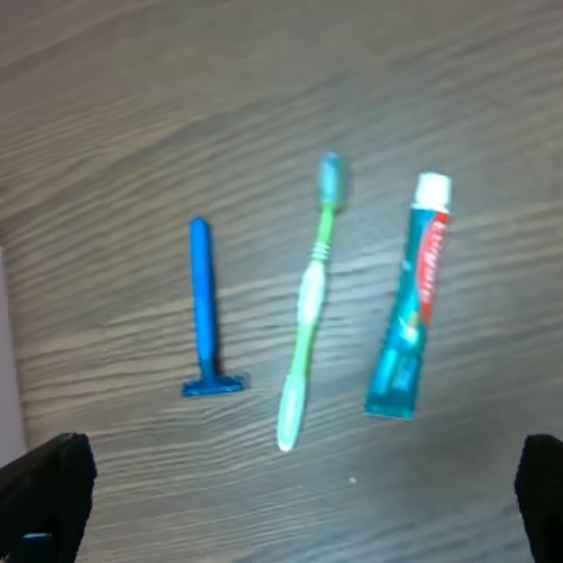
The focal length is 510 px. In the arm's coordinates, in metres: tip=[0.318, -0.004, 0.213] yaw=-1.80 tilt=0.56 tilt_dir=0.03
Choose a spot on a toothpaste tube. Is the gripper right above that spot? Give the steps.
Toothpaste tube: at (390, 401)
Where the gripper would land: (355, 376)
Offset right in the picture ≈ 0.020 m
Offset up in the picture ≈ -0.013 m
Picture right, in the arm's axes = (cos(yaw), sin(yaw)) = (cos(-1.80), sin(-1.80)) = (-0.227, -0.974)
Picture up, in the arm's axes = (-sin(yaw), cos(yaw)) = (0.974, -0.227)
Move = offset right * picture right + offset up * picture up = 0.020 * (-0.227, -0.974) + (-0.013) * (0.974, -0.227) = (-0.017, -0.017) m
New position = tip + move = (0.318, -0.004) + (-0.017, -0.017) = (0.301, -0.021) m
Length of the move = sqrt((-0.017)^2 + (-0.017)^2) = 0.024 m
Lined up (within 0.02 m)? 0.024 >= 0.02, so no
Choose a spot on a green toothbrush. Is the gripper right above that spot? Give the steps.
Green toothbrush: at (330, 180)
Where the gripper would land: (355, 376)
Offset right in the picture ≈ -0.015 m
Offset up in the picture ≈ 0.121 m
Picture right, in the arm's axes = (cos(yaw), sin(yaw)) = (cos(-1.80), sin(-1.80)) = (-0.227, -0.974)
Picture up, in the arm's axes = (-sin(yaw), cos(yaw)) = (0.974, -0.227)
Move = offset right * picture right + offset up * picture up = -0.015 * (-0.227, -0.974) + 0.121 * (0.974, -0.227) = (0.121, -0.013) m
New position = tip + move = (0.318, -0.004) + (0.121, -0.013) = (0.439, -0.017) m
Length of the move = sqrt(0.121^2 + (-0.013)^2) = 0.122 m
Lined up (within 0.02 m)? 0.122 >= 0.02, so no
